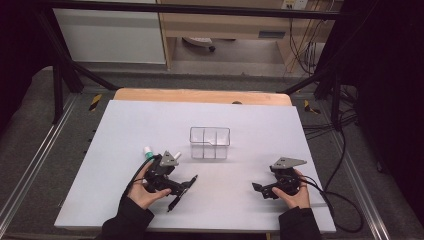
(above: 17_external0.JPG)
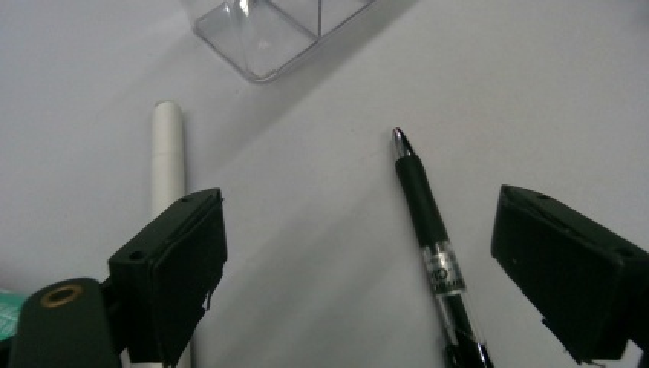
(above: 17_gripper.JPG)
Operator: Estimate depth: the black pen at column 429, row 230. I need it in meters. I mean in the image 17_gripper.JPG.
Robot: Around 0.129 m.
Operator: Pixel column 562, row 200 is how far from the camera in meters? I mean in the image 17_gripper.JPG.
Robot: 0.146 m, roughly.
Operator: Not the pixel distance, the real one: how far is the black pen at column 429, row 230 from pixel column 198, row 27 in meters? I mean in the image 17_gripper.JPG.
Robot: Best guess: 0.159 m.
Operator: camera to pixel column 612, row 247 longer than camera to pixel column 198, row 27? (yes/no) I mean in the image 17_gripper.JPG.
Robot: No
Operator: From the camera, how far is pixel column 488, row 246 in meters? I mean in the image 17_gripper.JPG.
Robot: Somewhere near 0.137 m.
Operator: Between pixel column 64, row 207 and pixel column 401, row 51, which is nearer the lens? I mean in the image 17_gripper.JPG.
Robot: The closer one is pixel column 64, row 207.
